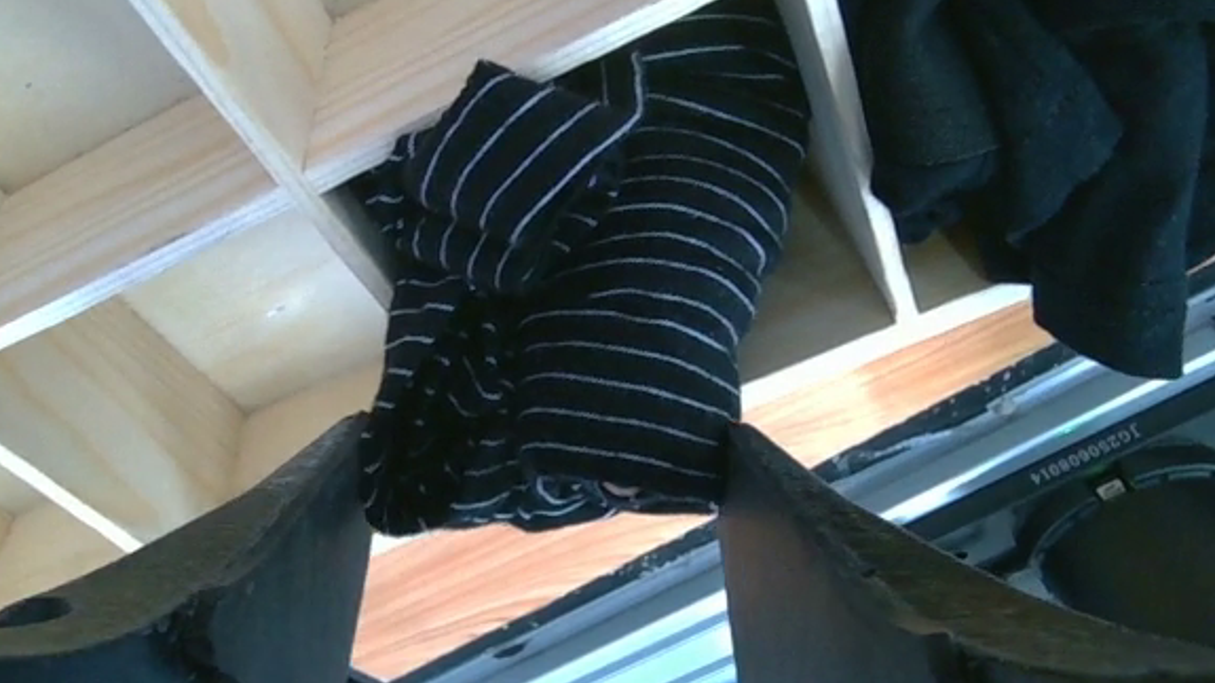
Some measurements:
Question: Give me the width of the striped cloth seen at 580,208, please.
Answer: 5.8 cm

